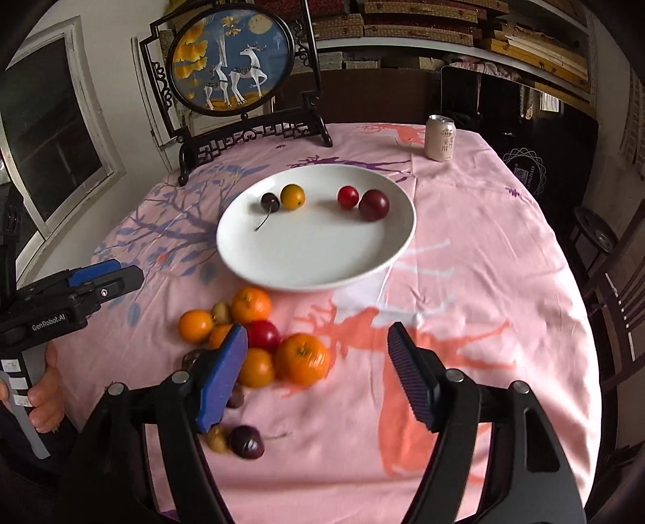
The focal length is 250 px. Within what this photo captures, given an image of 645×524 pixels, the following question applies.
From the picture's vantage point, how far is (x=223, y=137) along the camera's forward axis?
54.0cm

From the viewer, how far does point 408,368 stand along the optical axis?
3.48 inches

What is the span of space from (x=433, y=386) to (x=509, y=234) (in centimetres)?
31.8

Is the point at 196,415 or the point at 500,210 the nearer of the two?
the point at 196,415

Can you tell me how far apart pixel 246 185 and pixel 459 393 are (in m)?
0.468

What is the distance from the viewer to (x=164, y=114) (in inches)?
17.61

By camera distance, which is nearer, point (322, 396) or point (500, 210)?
point (322, 396)

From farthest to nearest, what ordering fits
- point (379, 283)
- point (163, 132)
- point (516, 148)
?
point (163, 132) → point (516, 148) → point (379, 283)

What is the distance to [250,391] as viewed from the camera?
0.651 ft

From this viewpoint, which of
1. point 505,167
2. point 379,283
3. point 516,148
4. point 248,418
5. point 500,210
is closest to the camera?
point 248,418

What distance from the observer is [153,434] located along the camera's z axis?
160mm

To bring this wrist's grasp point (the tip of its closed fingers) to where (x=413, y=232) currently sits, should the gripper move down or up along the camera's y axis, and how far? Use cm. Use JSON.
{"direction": "up", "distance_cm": 7.1}

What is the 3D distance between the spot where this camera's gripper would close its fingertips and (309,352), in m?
0.068

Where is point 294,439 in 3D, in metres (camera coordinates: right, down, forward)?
(-0.021, 0.144, 0.165)

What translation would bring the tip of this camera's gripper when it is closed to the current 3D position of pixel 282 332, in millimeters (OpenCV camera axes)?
(-37, 32, 108)

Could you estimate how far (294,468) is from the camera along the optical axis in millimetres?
146

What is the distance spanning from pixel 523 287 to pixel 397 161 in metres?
0.337

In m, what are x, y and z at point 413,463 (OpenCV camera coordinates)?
(0.073, 0.156, 0.136)

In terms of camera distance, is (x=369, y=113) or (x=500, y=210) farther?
(x=369, y=113)

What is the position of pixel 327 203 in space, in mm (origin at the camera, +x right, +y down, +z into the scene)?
(12, -89, 361)

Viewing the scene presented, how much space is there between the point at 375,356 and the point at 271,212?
9.90 inches

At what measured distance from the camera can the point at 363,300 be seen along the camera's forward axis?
25.0cm

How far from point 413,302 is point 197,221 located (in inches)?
14.42

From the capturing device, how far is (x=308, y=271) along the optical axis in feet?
0.917

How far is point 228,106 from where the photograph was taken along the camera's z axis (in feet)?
1.592

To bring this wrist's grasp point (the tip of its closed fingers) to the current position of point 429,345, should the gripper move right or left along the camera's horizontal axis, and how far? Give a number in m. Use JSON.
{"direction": "right", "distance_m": 0.099}

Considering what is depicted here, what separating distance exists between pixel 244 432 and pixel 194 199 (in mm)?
452
